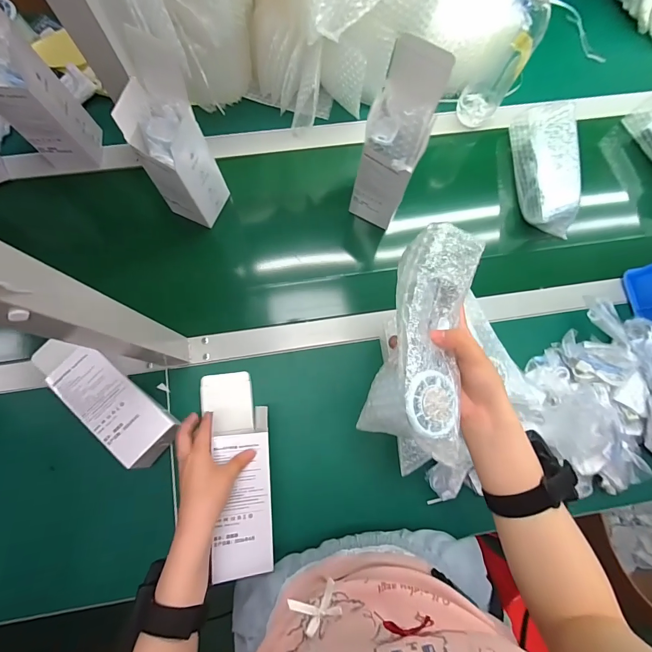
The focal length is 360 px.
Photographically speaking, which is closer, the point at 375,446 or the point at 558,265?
the point at 375,446

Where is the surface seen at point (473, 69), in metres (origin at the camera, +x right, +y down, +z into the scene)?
(0.240, -0.417, 0.585)

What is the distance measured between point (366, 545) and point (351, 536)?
44 mm

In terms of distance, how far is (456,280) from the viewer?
0.32m

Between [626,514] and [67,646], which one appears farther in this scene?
[626,514]

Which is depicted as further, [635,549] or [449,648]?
[635,549]

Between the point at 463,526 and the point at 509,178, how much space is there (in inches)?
22.89

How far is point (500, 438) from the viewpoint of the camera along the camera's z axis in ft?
1.09

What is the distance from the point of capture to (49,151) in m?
0.55

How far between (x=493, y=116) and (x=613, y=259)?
1.267ft

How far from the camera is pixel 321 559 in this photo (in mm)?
411

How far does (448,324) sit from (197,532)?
32.4 cm

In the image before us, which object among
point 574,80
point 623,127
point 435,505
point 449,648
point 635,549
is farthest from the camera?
point 635,549

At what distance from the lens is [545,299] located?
57.8 cm

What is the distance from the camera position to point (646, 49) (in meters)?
0.70

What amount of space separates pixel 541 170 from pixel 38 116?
28.99 inches

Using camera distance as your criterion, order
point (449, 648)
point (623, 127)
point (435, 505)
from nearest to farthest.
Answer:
point (449, 648) → point (435, 505) → point (623, 127)

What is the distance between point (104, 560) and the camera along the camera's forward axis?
51.2cm

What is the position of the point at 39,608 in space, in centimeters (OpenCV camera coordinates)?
(-35.6, 35.2, 44.8)

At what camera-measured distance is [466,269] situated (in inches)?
12.55

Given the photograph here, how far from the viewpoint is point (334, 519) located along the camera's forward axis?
1.752ft

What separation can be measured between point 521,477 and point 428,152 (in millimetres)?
709

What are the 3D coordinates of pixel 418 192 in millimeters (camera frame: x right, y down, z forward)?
(224, -324, 874)
